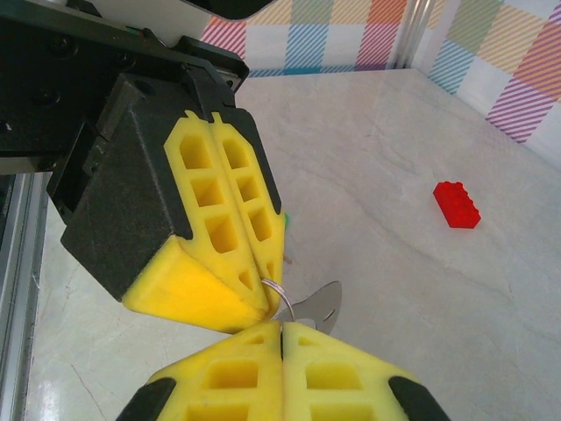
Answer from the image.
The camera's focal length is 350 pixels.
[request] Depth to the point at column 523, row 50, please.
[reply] Approx. 22.0 in.
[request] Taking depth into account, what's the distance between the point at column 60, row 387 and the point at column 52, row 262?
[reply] Approx. 4.8 in.
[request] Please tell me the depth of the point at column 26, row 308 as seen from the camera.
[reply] Approx. 11.6 in.
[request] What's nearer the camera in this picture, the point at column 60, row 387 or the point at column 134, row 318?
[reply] The point at column 60, row 387.
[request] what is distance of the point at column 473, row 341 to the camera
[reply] Approx. 12.4 in.
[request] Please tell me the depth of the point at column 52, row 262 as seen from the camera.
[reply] Approx. 12.9 in.
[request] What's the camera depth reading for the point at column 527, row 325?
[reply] Approx. 13.1 in.
